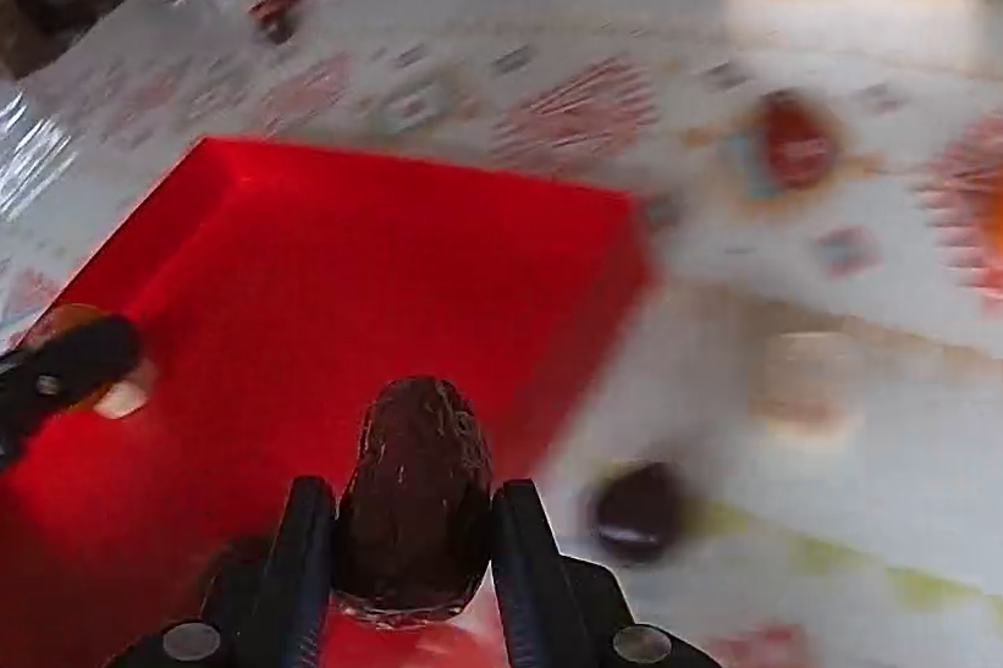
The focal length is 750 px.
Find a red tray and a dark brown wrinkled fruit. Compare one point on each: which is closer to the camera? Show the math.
Red tray: pixel (356, 244), depth ≈ 31.2 cm
Dark brown wrinkled fruit: pixel (417, 513), depth ≈ 11.5 cm
Compare the depths: 11.5 < 31.2
Closer: dark brown wrinkled fruit
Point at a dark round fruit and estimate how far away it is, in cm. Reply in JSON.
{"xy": [639, 513], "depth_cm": 17.2}
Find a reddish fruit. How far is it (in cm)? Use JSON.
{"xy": [795, 141], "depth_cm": 22.2}
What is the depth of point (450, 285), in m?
0.276
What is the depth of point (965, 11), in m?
0.262
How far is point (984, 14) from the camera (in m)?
0.257
